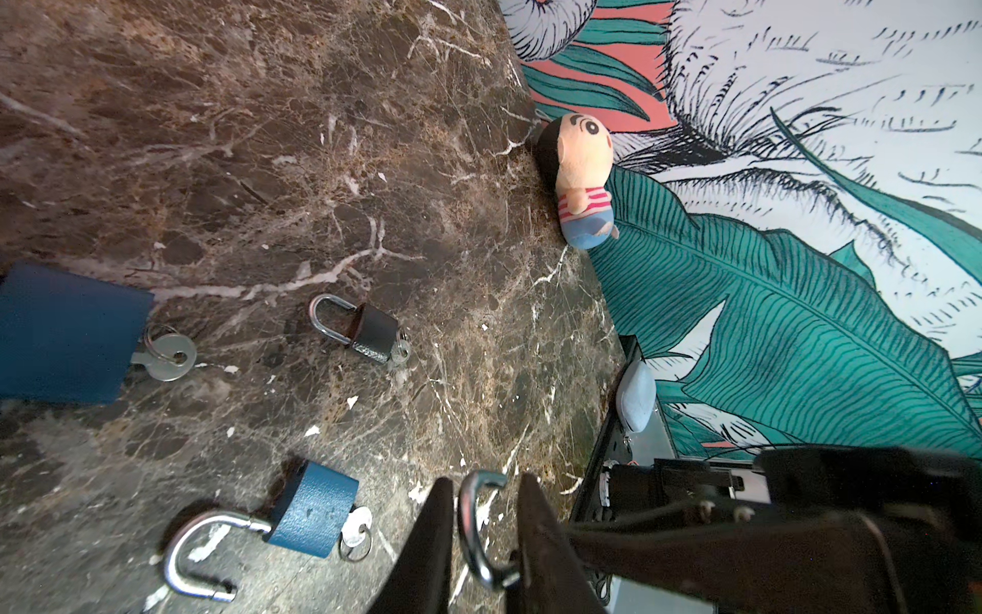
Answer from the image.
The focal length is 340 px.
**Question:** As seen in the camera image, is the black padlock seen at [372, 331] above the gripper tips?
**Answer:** yes

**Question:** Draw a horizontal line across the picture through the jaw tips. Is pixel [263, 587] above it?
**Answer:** no

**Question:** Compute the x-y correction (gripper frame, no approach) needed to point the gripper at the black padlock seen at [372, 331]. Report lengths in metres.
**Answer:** 0.070 left / 0.036 down

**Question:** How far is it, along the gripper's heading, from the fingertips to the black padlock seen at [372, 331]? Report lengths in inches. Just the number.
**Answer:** 5.4

